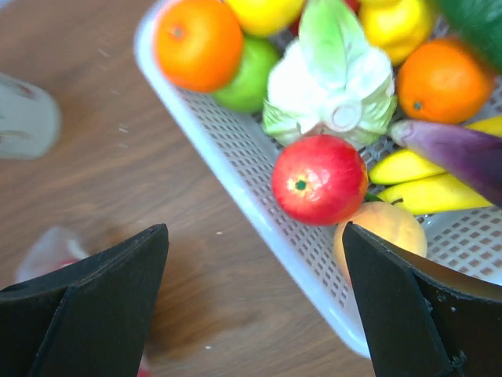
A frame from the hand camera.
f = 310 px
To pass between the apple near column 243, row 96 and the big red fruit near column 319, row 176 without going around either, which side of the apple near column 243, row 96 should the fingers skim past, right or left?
right
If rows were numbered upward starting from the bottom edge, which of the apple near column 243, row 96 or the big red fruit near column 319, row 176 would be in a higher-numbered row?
the apple
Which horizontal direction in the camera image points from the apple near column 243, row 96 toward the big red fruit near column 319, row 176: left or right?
right
